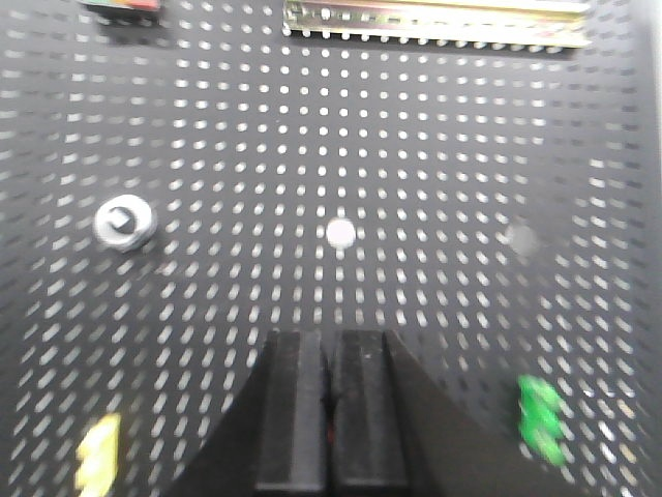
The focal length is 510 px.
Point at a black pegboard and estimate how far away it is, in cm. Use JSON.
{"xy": [414, 155], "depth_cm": 40.8}
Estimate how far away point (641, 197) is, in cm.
42.4
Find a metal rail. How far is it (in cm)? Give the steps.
Position in the image: (435, 20)
Edges: (282, 26), (582, 26)
Span in the image = 582 - 282 = 300 px
Real span ~ 25.4 cm
Depth = focal length * real span / span in the image = 510 * 25.4 / 300 = 43.2 cm
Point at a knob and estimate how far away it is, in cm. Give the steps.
Position in the image: (125, 224)
Edges: (102, 244), (146, 200)
Span in the image = sqrt((146 - 102)**2 + (244 - 200)**2) = 62 px
Real span ~ 4.3 cm
Depth = focal length * real span / span in the image = 510 * 4.3 / 62 = 35.4 cm
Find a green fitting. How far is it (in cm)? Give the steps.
Position in the image: (540, 418)
Edges: (519, 421), (559, 420)
Span in the image = sqrt((559 - 519)**2 + (421 - 420)**2) = 40 px
Real span ~ 2.7 cm
Depth = focal length * real span / span in the image = 510 * 2.7 / 40 = 34.4 cm
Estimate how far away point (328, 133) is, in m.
0.406
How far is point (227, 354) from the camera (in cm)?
37.1
